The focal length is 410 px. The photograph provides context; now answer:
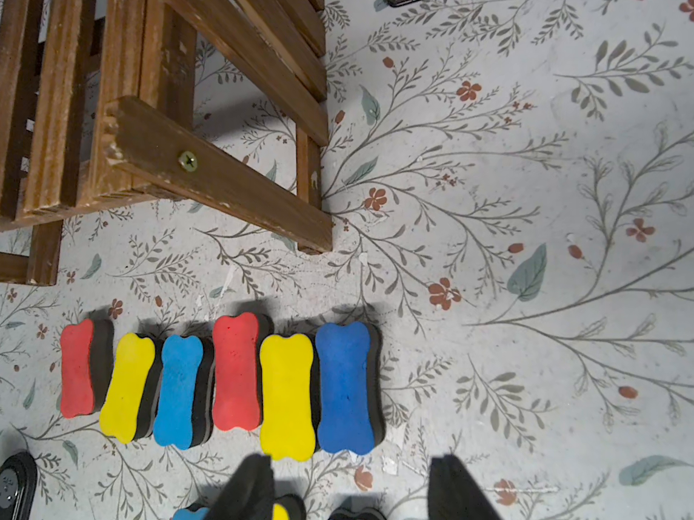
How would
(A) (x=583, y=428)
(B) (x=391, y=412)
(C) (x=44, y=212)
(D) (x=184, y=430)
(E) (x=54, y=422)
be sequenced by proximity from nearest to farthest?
(C) (x=44, y=212), (A) (x=583, y=428), (B) (x=391, y=412), (D) (x=184, y=430), (E) (x=54, y=422)

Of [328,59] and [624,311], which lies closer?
[624,311]

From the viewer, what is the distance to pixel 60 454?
0.355 metres

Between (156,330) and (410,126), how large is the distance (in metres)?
0.250

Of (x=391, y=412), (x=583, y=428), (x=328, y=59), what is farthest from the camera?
(x=328, y=59)

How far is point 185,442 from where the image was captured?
11.27 inches

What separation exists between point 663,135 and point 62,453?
0.488 m

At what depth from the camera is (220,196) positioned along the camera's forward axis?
0.179 meters

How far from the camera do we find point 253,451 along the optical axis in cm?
28.7

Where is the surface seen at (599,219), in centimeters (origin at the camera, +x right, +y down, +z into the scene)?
(14.3, -2.2, 22.6)

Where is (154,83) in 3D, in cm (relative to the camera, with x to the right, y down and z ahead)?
(-7.7, -6.6, 16.2)

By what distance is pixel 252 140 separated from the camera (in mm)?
330

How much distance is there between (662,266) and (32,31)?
0.347m

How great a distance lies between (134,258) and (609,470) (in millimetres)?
368

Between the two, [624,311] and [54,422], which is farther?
[54,422]

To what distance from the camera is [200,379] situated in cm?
29.5

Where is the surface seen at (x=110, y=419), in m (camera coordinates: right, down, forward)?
(-0.178, 0.111, 0.315)

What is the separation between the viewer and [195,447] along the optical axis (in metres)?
0.306

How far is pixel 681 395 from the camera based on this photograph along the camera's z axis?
20.2 centimetres

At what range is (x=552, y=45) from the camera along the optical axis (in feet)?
0.822

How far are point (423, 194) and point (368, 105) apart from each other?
7.8 centimetres

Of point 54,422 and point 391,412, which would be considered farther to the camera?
point 54,422

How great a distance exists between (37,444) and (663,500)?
459 mm
